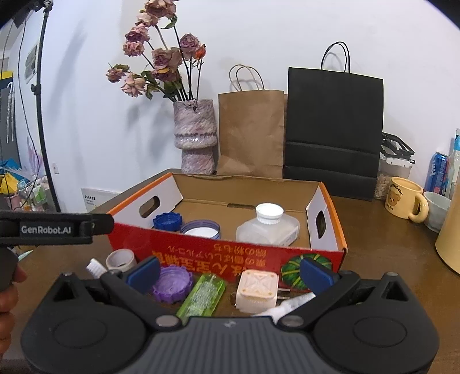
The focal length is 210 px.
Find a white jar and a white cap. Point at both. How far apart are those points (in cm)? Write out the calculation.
White jar: pixel (272, 227), depth ≈ 30.6 cm
White cap: pixel (269, 213), depth ≈ 31.1 cm
Difference across the image ≈ 2.1 cm
Depth difference = 31.1 - 30.6 = 0.5 cm
Distance = √(difference across the image² + depth difference²) = √(2.1² + 0.5²) = 2.2 cm
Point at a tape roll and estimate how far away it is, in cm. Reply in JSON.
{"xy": [122, 260], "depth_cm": 28.6}
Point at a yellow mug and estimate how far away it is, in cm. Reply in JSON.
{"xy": [404, 198], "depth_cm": 38.3}
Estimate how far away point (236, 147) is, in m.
0.63
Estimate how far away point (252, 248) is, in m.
0.23
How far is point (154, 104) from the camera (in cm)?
73.3
